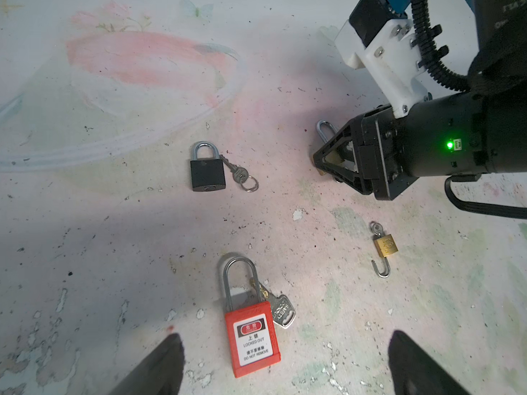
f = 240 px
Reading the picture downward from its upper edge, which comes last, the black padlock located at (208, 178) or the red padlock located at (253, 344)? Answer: the red padlock
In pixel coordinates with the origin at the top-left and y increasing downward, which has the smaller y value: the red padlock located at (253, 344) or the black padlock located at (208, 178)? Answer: the black padlock
